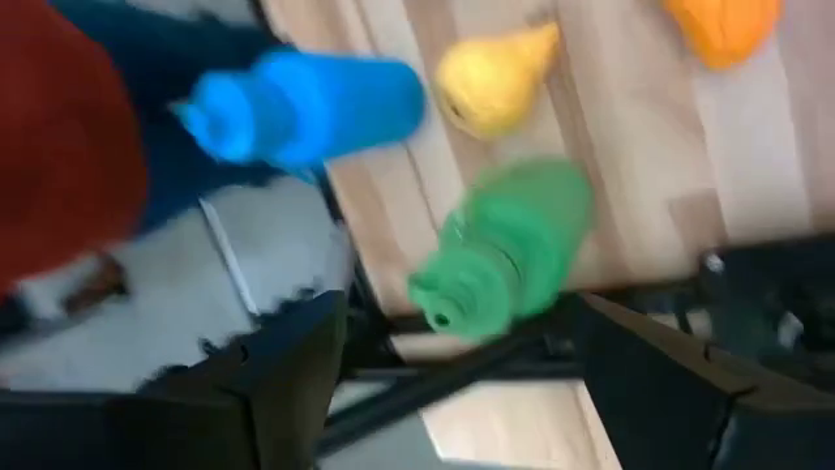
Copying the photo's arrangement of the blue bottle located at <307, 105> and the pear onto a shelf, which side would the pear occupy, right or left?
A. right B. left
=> A.
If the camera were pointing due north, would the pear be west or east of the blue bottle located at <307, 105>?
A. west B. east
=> B.
